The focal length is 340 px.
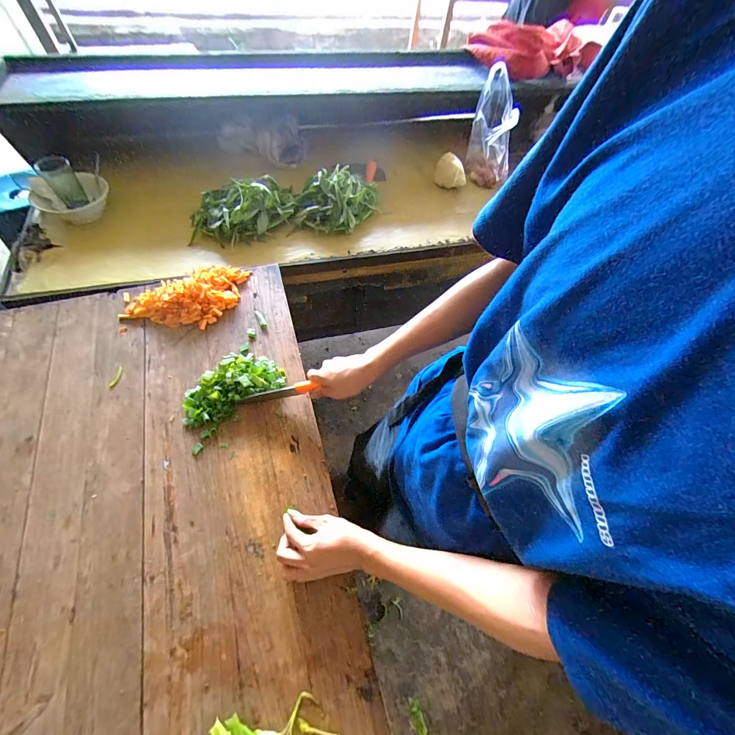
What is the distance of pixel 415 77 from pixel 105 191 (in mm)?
924

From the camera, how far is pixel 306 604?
0.458 metres

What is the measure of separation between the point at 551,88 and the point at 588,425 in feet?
4.604

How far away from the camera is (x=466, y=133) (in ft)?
4.620

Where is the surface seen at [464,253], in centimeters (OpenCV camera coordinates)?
(26.3, -30.8, 91.2)

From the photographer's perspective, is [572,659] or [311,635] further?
[311,635]

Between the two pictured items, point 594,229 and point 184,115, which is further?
point 184,115

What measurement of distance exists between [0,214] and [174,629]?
143.6cm

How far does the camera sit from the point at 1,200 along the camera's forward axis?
3.708 feet

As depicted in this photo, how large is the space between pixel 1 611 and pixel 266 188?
869 millimetres

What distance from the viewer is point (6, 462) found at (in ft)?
1.729

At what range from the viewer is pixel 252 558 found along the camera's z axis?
1.579 feet

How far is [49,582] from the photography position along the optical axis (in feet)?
1.510

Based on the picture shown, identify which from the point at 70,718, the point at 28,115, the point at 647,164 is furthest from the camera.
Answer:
the point at 28,115

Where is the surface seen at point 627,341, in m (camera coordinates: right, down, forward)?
(0.129, -0.013, 0.167)

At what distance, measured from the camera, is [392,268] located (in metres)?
0.893

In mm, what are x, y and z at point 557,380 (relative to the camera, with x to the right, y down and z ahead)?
(120, 8, 213)

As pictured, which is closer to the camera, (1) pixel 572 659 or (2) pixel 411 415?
(1) pixel 572 659

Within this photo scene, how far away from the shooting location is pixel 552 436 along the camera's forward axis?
0.678 ft

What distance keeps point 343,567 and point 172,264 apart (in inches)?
27.24

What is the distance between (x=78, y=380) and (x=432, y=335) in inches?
24.53

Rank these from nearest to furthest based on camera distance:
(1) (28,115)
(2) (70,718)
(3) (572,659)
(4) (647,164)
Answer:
(4) (647,164) < (3) (572,659) < (2) (70,718) < (1) (28,115)

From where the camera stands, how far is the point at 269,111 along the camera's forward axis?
2.888 ft
